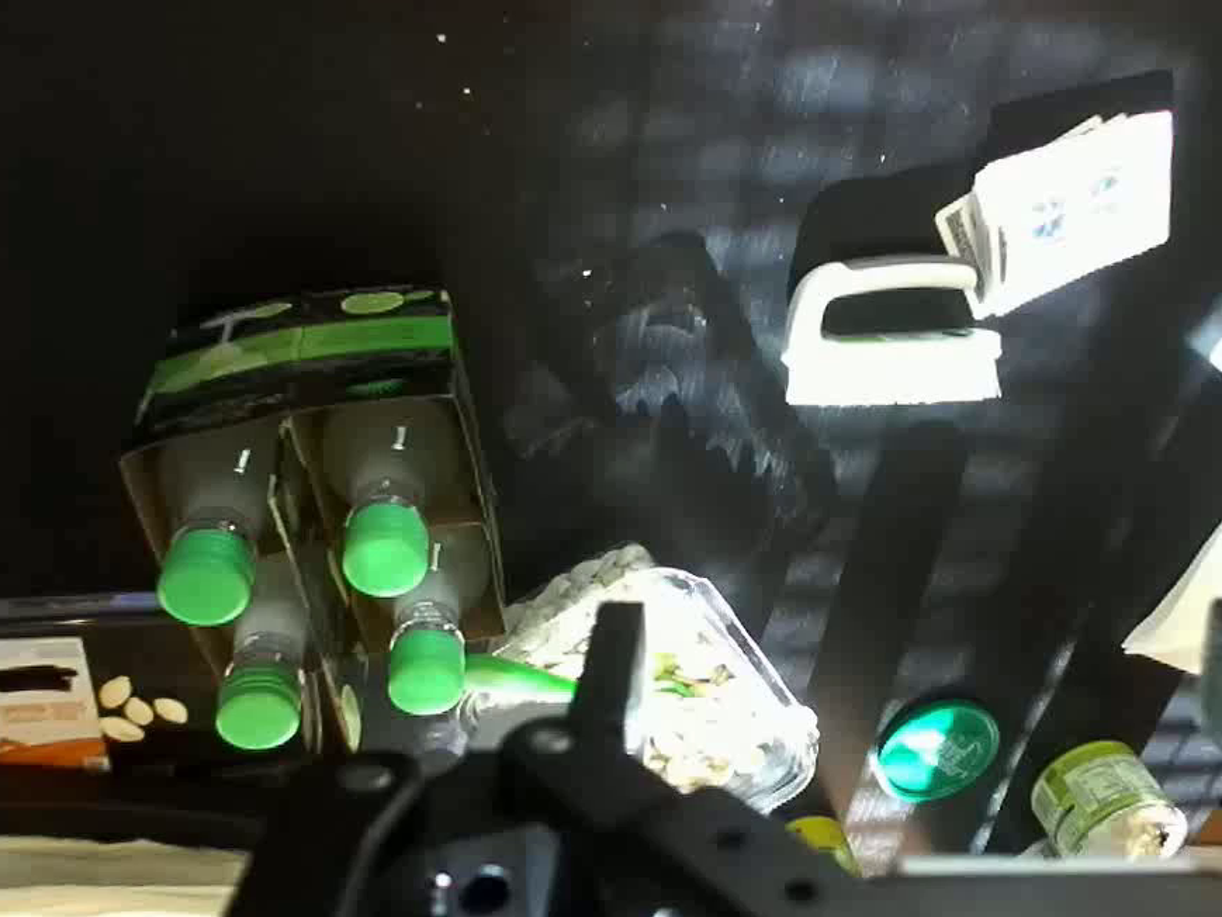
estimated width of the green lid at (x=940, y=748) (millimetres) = 85
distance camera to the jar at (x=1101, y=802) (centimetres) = 72.9
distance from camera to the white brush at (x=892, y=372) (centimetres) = 51.3
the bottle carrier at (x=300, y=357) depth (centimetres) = 40.1
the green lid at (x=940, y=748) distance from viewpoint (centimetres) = 70.3
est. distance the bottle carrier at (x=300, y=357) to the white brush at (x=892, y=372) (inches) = 10.7
